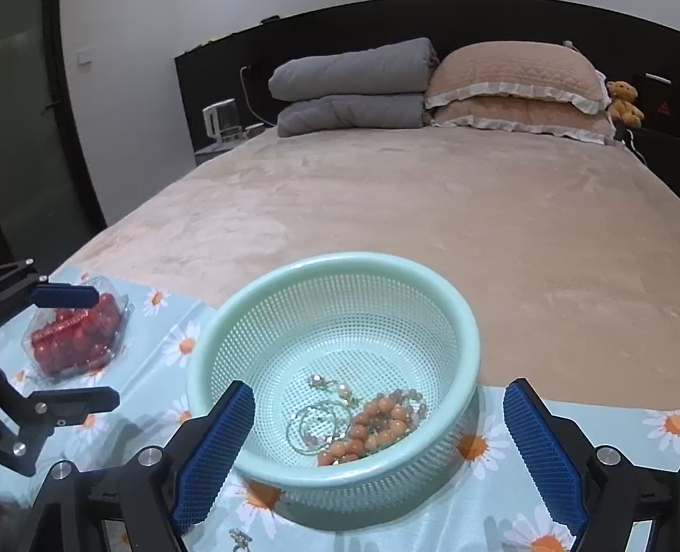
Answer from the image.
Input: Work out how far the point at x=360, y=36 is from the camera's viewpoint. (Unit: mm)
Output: Maybe 1392 millimeters.
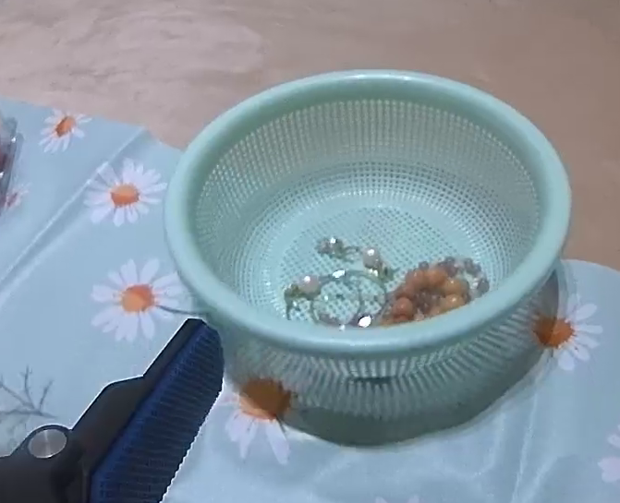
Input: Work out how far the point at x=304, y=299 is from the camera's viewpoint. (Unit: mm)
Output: Maybe 330 millimeters.
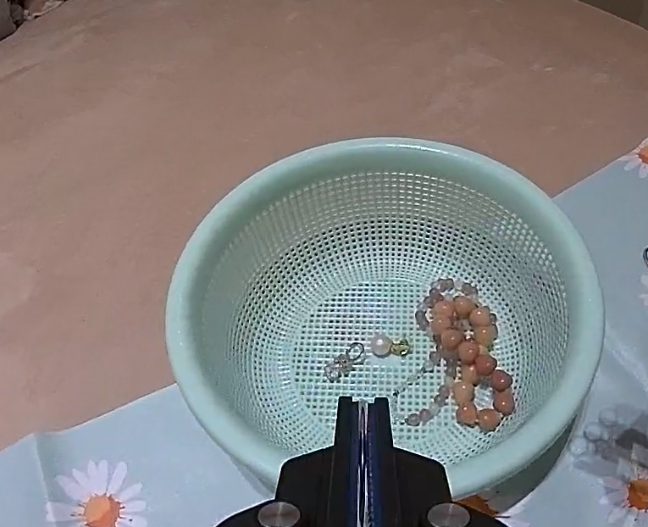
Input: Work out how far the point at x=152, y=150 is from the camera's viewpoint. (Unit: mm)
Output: Maybe 468 millimeters.
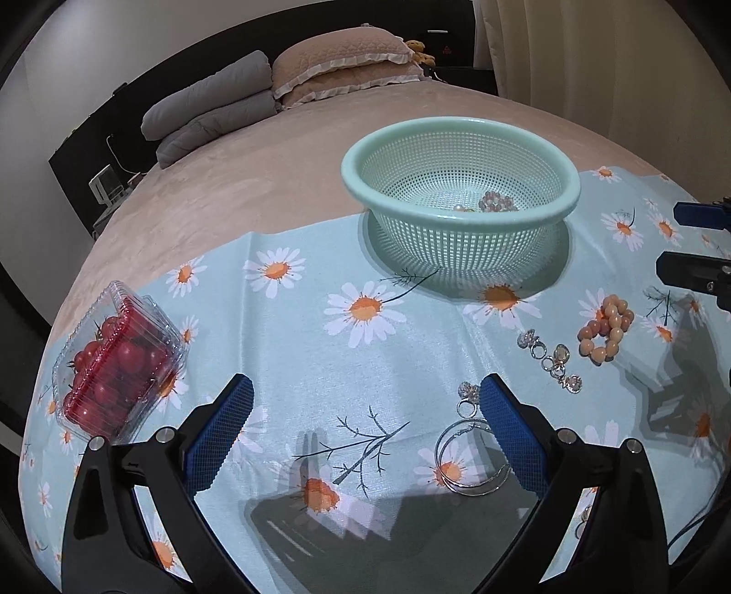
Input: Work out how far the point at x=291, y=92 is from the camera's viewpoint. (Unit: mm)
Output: Maybe 983 millimeters.
